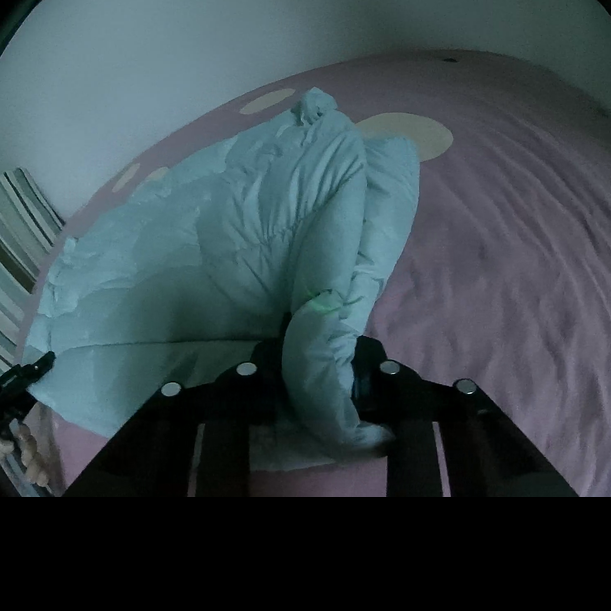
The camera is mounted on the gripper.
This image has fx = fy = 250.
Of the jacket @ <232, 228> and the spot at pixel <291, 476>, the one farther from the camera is the jacket @ <232, 228>.
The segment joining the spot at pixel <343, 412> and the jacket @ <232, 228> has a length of 140 millimetres.
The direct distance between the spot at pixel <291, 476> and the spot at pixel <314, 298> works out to 90 millimetres.
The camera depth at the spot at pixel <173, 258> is 187 millimetres.
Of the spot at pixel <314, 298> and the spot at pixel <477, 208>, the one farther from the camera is the spot at pixel <477, 208>.
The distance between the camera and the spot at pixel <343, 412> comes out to 64 millimetres.
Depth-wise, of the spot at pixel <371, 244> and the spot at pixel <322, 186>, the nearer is the spot at pixel <371, 244>.
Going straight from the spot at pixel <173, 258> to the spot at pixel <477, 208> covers 230 millimetres.
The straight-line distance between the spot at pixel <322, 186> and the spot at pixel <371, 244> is 49 millimetres.
